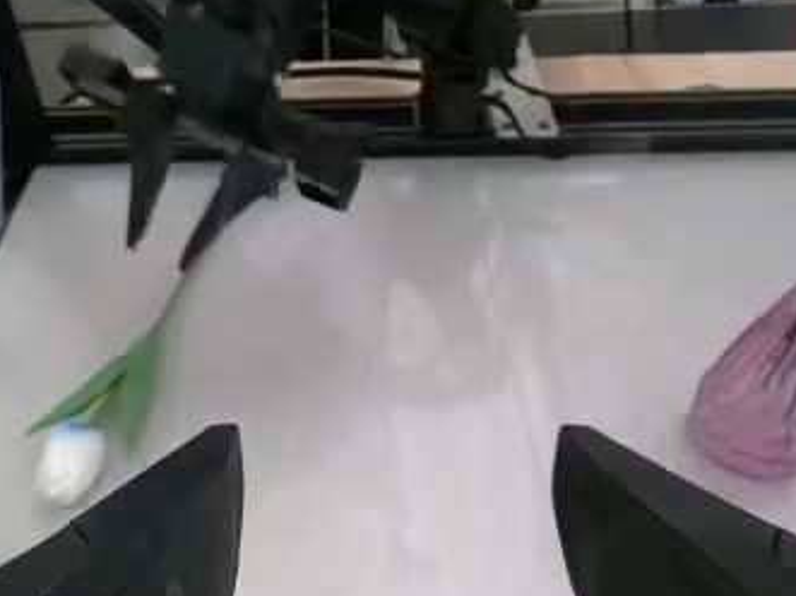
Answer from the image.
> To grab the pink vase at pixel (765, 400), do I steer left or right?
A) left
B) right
B
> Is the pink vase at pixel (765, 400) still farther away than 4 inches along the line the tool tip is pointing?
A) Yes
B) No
A
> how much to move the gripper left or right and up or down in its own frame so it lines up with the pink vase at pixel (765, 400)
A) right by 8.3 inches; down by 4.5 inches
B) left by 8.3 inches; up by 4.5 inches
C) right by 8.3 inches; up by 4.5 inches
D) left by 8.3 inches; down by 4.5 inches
A
